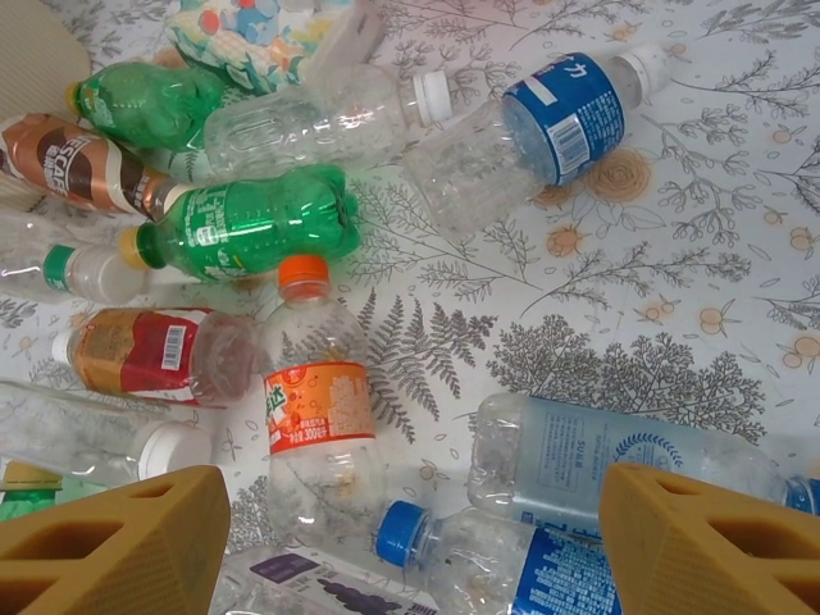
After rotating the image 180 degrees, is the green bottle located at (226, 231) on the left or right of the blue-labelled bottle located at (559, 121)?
right
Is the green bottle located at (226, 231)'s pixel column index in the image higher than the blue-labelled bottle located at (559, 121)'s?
no
